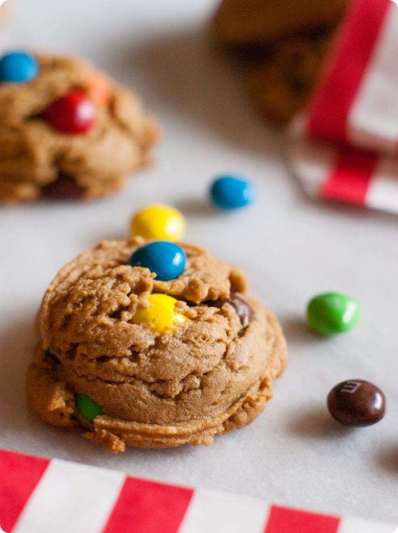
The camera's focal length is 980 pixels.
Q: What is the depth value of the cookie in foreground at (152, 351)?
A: 9.0 in, roughly.
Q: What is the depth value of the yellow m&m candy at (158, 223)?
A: 11.2 in, roughly.
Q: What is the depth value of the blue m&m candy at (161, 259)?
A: 9.6 in, roughly.
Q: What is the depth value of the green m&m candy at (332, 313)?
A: 10.2 in, roughly.
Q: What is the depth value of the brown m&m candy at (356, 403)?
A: 9.2 in, roughly.
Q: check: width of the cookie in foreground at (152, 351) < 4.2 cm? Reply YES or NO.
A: NO.
